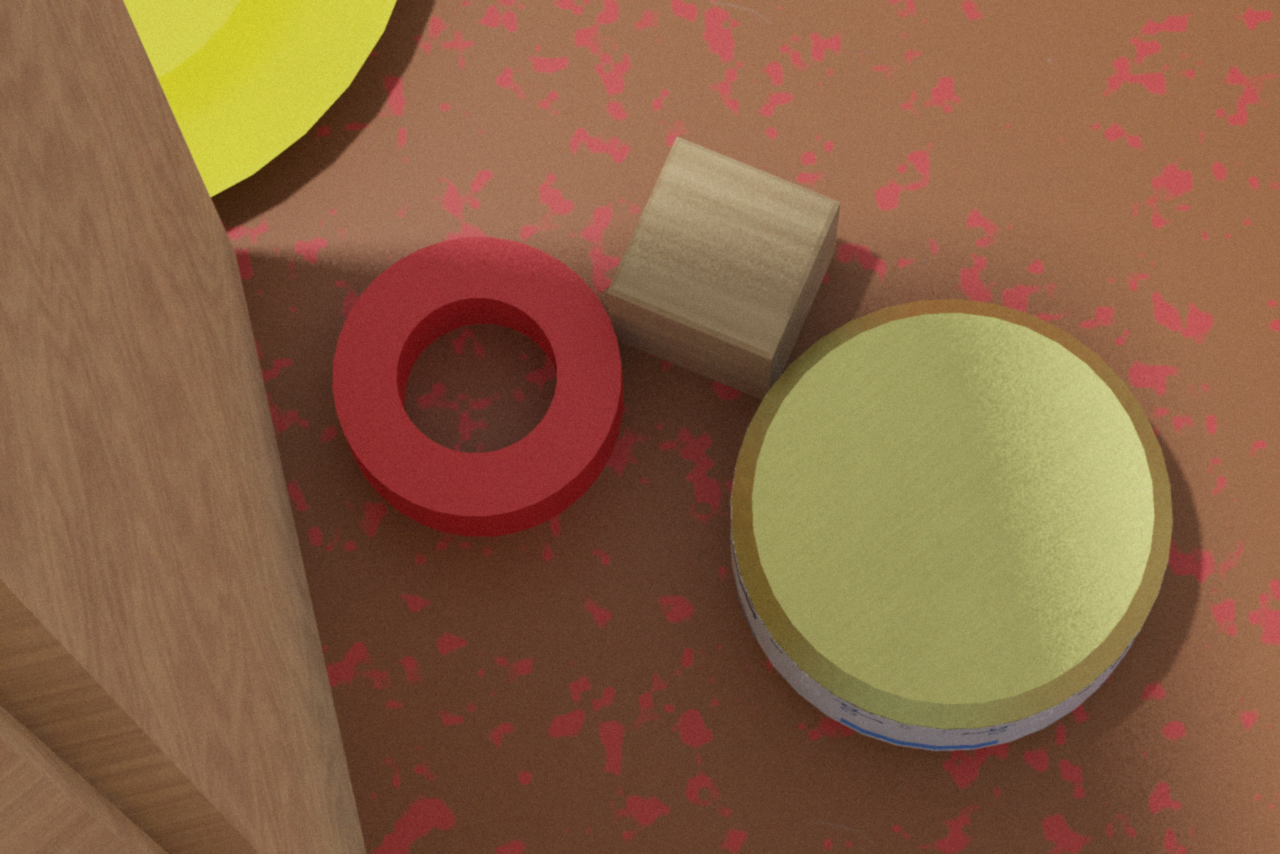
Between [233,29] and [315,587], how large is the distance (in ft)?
0.390

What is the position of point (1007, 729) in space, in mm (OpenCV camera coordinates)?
(71, 58, 690)

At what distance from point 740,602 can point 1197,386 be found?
0.104 metres

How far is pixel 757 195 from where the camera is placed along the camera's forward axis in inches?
27.72

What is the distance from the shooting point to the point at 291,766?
575mm

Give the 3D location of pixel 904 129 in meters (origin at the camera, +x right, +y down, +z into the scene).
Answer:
(0.055, -0.062, 0.744)

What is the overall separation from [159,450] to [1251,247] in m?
0.321

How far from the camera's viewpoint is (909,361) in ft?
2.281

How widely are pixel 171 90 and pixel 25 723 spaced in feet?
1.269

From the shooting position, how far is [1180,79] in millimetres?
745

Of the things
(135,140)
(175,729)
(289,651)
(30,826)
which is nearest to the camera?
(30,826)

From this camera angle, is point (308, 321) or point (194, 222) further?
point (308, 321)

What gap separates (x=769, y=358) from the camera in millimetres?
697

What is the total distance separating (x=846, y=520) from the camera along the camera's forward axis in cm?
68.8

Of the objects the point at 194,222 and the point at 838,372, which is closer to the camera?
the point at 194,222

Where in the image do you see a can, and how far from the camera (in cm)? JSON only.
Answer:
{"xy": [948, 524], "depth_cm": 68.7}

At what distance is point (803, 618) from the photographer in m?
0.683

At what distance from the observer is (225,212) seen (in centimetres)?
74.2
